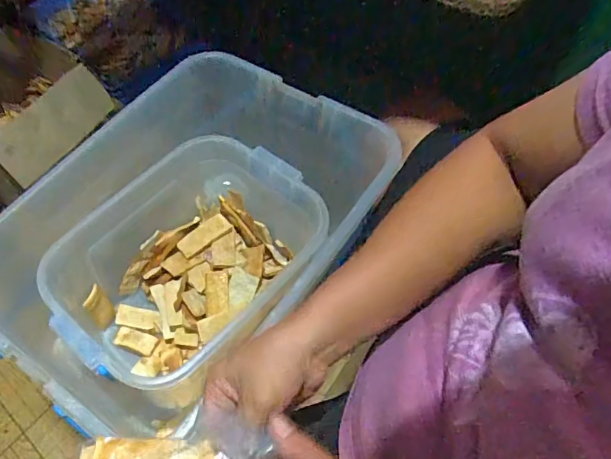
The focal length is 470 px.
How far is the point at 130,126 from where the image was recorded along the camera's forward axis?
24.23 inches

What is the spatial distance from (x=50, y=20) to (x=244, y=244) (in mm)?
1068

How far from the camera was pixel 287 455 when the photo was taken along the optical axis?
292 mm

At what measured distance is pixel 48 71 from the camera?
118.0cm

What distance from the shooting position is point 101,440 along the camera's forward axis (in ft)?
1.116

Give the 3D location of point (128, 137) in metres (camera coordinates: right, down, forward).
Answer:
(-0.245, -0.126, 0.616)

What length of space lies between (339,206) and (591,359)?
0.567m

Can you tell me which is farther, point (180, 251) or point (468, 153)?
point (180, 251)

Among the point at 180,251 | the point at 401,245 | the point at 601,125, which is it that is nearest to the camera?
the point at 601,125

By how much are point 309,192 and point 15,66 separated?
0.987m

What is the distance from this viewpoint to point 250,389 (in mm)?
318

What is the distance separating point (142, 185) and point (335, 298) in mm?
373

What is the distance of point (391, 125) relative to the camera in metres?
0.619

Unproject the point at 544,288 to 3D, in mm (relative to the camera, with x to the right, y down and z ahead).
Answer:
(116, 32, 261)

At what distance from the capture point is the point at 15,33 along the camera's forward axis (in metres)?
1.047

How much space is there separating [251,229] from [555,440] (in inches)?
20.60

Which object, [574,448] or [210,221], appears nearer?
[574,448]

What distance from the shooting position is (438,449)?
294 millimetres

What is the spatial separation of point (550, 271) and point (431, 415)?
0.392ft

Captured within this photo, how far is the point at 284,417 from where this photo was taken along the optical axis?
31.4 centimetres

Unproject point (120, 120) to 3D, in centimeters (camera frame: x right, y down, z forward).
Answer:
(-25.0, -14.6, 60.2)

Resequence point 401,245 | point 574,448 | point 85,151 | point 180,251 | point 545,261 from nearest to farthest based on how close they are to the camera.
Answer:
point 574,448 → point 545,261 → point 401,245 → point 85,151 → point 180,251

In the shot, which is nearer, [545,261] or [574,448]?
[574,448]
